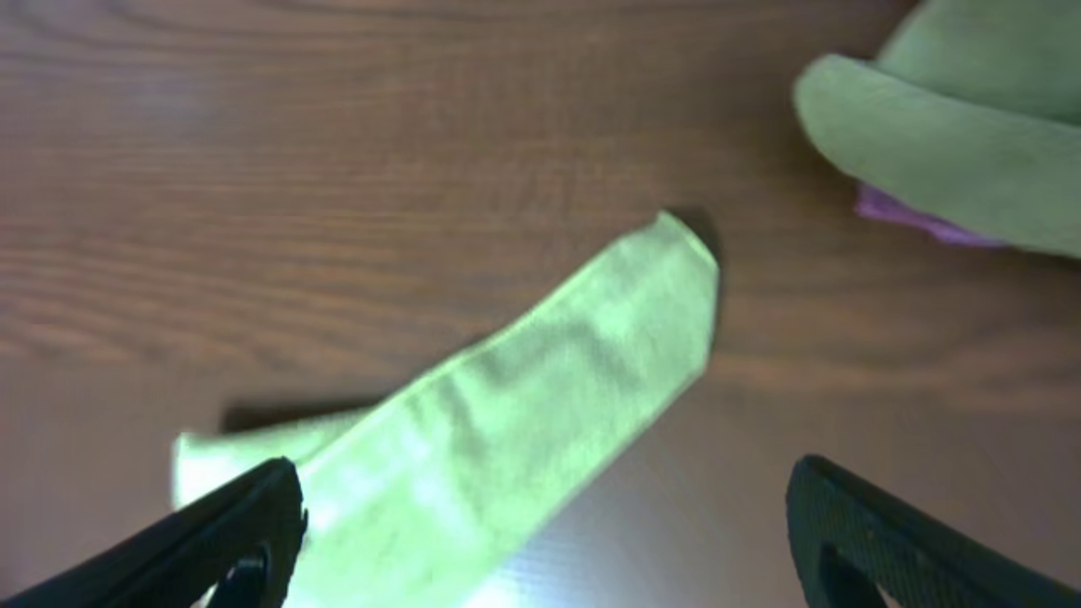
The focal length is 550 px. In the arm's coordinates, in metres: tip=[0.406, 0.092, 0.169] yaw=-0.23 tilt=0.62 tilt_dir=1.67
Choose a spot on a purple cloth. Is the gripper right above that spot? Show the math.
Purple cloth: at (880, 208)
Where the gripper would land: (618, 428)
Error right in the picture ≈ 0.120 m
Error up in the picture ≈ 0.099 m
Picture right, in the arm's axes = (cos(yaw), sin(yaw)) = (cos(-0.23), sin(-0.23)) = (0.974, -0.228)
Picture up, in the arm's axes = (-sin(yaw), cos(yaw)) = (0.228, 0.974)
Move = error right * picture right + error up * picture up = 0.120 * (0.974, -0.228) + 0.099 * (0.228, 0.974) = (0.139, 0.069) m
New position = tip + move = (0.406, 0.092) + (0.139, 0.069) = (0.545, 0.161) m
Length of the move = sqrt(0.139^2 + 0.069^2) = 0.155 m
Lined up (within 0.02 m)? 0.155 >= 0.02, so no
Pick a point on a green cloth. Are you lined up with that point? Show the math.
Green cloth: at (436, 475)
Where the gripper would land: (618, 428)
Error right in the picture ≈ -0.093 m
Error up in the picture ≈ -0.026 m
Picture right, in the arm's axes = (cos(yaw), sin(yaw)) = (cos(-0.23), sin(-0.23)) = (0.974, -0.228)
Picture up, in the arm's axes = (-sin(yaw), cos(yaw)) = (0.228, 0.974)
Move = error right * picture right + error up * picture up = -0.093 * (0.974, -0.228) + (-0.026) * (0.228, 0.974) = (-0.097, -0.004) m
New position = tip + move = (0.406, 0.092) + (-0.097, -0.004) = (0.309, 0.088) m
Length of the move = sqrt((-0.097)^2 + (-0.004)^2) = 0.097 m
Lined up (within 0.02 m)? 0.097 >= 0.02, so no
